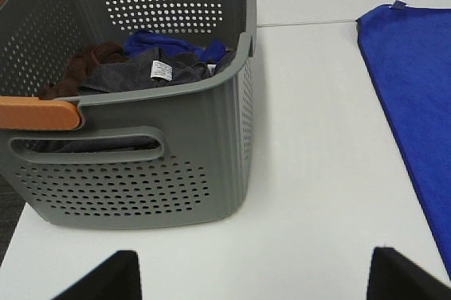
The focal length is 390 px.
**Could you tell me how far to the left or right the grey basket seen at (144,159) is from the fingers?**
Left by 8.6 cm

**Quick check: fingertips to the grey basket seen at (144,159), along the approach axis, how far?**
20.6 cm

